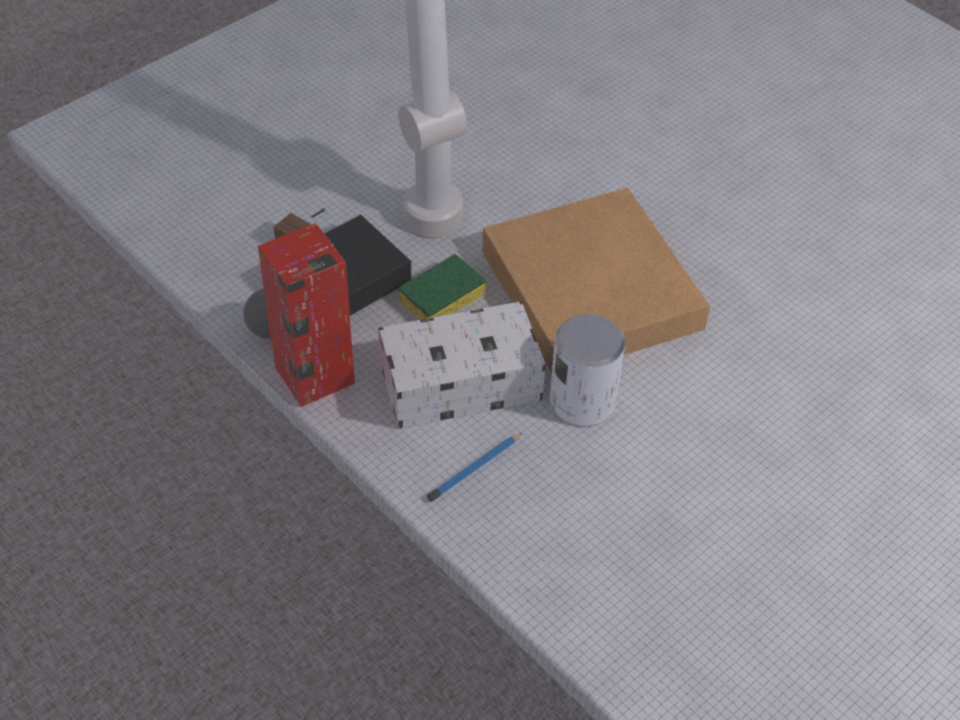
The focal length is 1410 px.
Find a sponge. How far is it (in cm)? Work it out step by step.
Pixel: (442, 289)
Edges: (409, 310), (474, 271)
Apparent size = √((474 − 409)² + (310 − 271)²) = 76 px
Actual size ≈ 9.2 cm
Depth = focal length × actual size ÷ apparent size = 1410 × 9.2 ÷ 76 = 170.7 cm
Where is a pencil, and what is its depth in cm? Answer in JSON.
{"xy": [472, 468], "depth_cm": 149.9}
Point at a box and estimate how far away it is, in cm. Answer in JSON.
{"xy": [308, 313], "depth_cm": 145.4}
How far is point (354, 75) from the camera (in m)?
1.93
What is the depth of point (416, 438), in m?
1.53
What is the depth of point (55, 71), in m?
3.15
